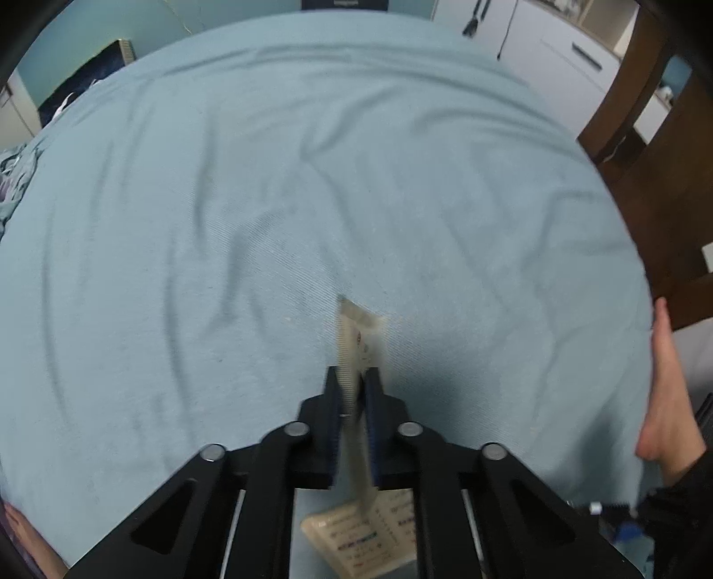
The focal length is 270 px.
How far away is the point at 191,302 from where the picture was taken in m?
0.159

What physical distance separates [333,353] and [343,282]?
0.046 meters

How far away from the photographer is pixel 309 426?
8.0 centimetres

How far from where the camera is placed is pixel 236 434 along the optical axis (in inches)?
5.53

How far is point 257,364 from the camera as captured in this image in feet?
0.506

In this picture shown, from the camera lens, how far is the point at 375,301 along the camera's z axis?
0.567 ft

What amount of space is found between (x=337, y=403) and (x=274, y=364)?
0.234 ft

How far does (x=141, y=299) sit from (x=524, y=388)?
287 millimetres

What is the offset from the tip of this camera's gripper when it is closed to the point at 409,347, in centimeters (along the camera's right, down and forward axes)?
(3.5, -0.7, 3.6)

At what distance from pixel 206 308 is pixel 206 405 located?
0.203 ft

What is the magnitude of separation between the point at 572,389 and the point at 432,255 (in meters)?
0.168

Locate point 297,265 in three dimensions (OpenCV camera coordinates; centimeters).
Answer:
(-3.7, -2.4, 17.4)

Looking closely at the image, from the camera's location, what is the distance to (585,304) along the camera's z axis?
193mm

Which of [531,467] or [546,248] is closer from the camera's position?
[531,467]

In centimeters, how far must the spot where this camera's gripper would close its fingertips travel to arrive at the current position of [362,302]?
5.4

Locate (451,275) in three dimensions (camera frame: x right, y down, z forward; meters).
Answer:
(0.068, -0.019, 0.184)

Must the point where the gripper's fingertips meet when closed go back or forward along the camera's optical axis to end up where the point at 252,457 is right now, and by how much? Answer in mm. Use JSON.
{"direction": "back", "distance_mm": 61}

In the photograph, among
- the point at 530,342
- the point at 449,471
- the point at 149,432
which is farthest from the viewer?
the point at 530,342

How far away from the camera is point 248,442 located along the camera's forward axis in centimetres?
14.0

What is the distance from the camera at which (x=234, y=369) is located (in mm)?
152

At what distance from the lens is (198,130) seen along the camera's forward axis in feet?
0.669

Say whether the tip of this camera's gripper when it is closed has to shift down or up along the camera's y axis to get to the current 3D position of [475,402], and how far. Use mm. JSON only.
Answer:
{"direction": "down", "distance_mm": 31}

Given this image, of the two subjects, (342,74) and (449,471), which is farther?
(342,74)

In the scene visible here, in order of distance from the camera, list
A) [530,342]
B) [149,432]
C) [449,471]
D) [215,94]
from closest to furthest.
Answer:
[449,471]
[149,432]
[530,342]
[215,94]

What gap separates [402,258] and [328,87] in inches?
8.70

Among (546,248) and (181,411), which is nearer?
(181,411)

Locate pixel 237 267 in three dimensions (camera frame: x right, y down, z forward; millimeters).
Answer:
(-77, -23, 170)
